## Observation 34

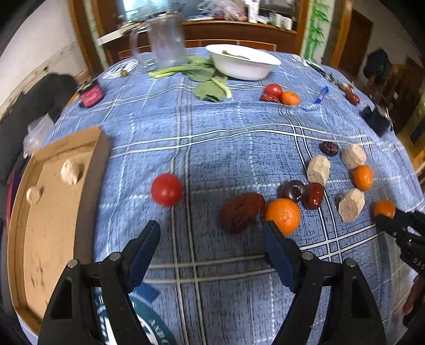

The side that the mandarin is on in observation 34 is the right.
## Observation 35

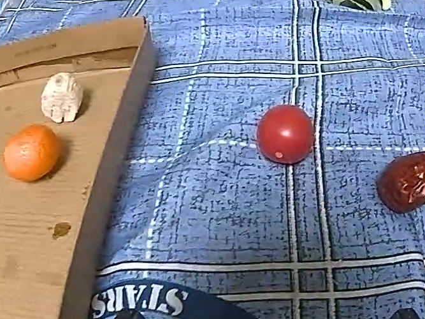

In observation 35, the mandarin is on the left.
